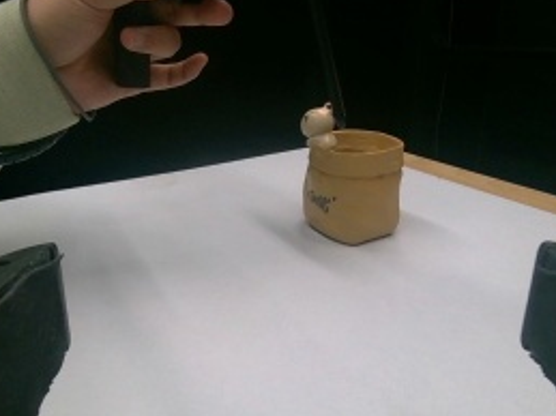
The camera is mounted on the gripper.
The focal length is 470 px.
The real-world width of the pot is close to 3 inches.
The pot sits 14 inches from the camera.
